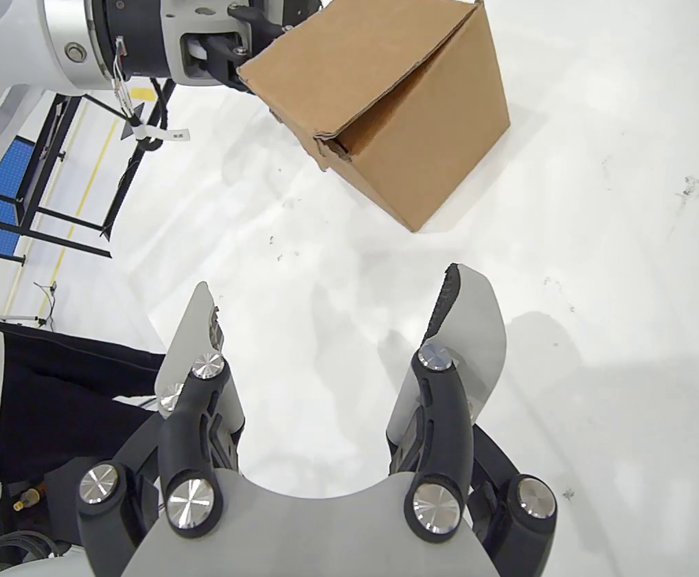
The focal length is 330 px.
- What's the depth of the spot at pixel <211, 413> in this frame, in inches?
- 3.1 inches
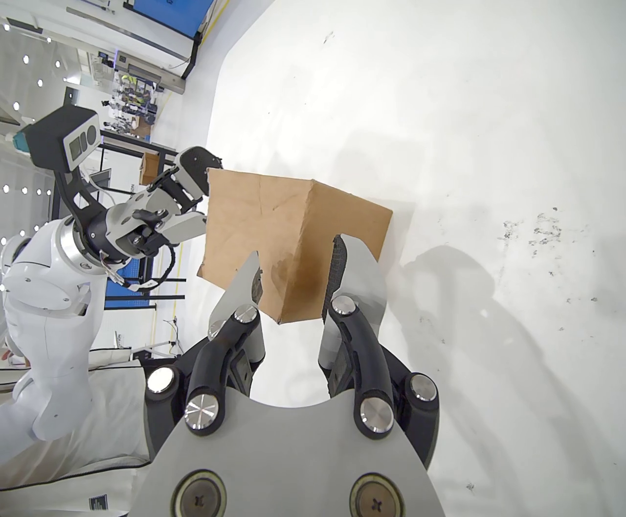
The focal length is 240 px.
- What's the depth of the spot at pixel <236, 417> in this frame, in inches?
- 2.3 inches
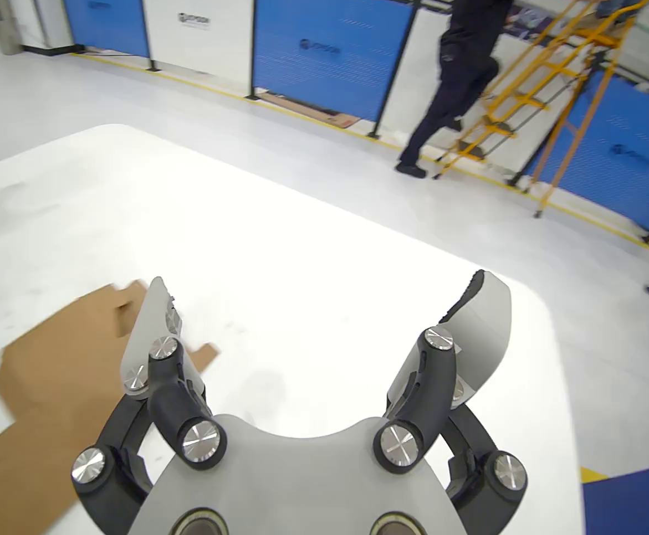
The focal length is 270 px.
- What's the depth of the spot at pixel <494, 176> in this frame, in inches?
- 91.1 inches
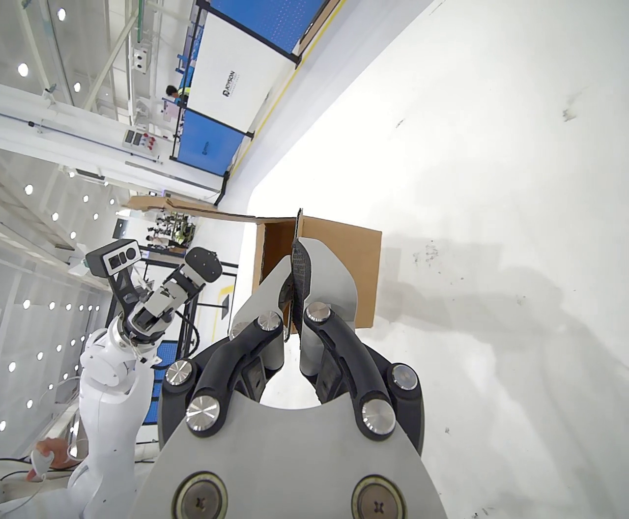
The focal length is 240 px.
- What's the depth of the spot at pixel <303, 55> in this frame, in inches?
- 98.0 inches
